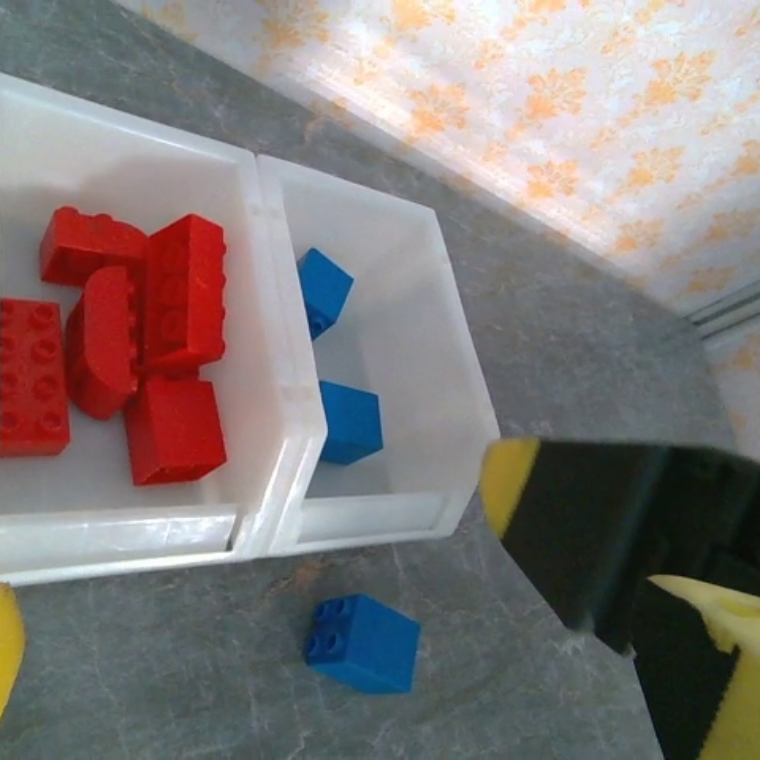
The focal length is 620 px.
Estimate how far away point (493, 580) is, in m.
0.384
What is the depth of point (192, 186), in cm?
29.0
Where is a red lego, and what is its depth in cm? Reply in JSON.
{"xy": [34, 428], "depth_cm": 24.4}
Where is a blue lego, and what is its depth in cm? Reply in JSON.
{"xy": [361, 642], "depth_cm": 27.8}
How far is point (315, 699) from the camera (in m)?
0.289
